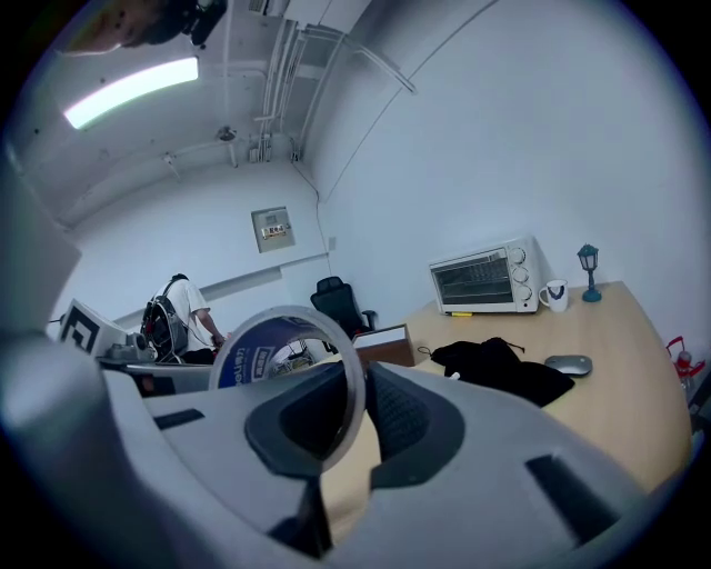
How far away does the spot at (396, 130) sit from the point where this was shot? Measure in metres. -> 0.9
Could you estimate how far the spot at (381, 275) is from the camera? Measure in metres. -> 1.5
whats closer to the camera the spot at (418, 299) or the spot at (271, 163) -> spot at (418, 299)
